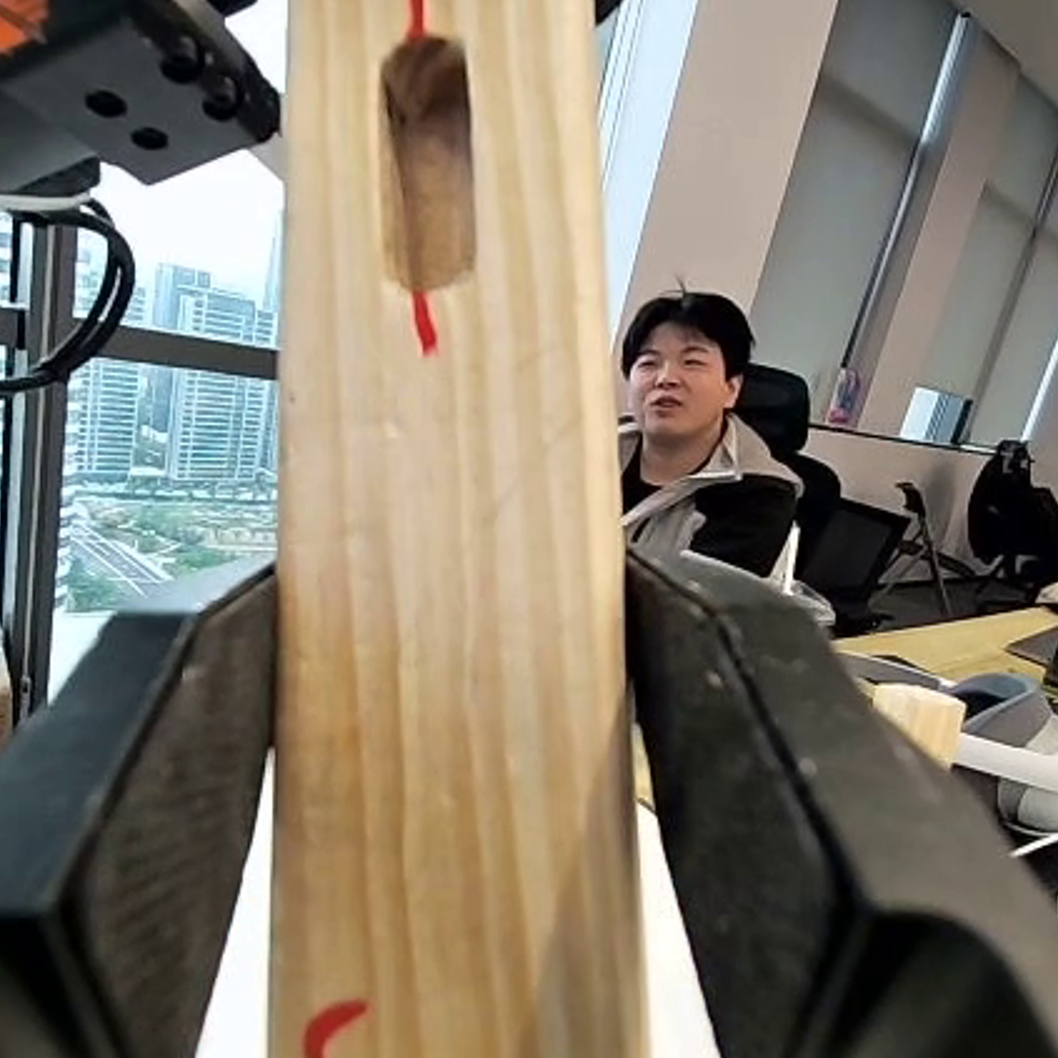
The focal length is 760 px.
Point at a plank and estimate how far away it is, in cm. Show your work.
Position in the image: (453, 809)
Edge pixels: (281, 477), (614, 477)
Size in the image = 614 - 281 = 333 px
Actual size ~ 3.9 cm
Depth = focal length * actual size / size in the image = 760 * 3.9 / 333 = 8.9 cm
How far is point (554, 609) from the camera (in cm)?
8.4
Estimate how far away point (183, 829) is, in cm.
6.7
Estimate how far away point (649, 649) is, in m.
0.09
